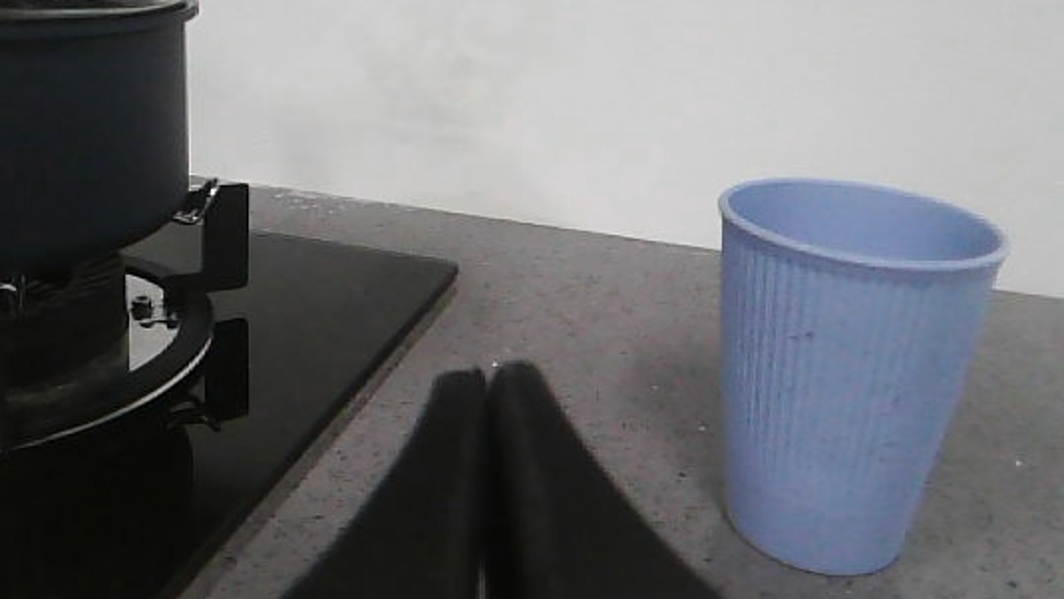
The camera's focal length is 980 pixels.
- Which edge of the photo, left or right, is the pot seen at (20, 70) nearer to?
- Left.
- To remove the part of the pot seen at (20, 70) from the shot by discarding one half, right or left, which half goes?
- Left.
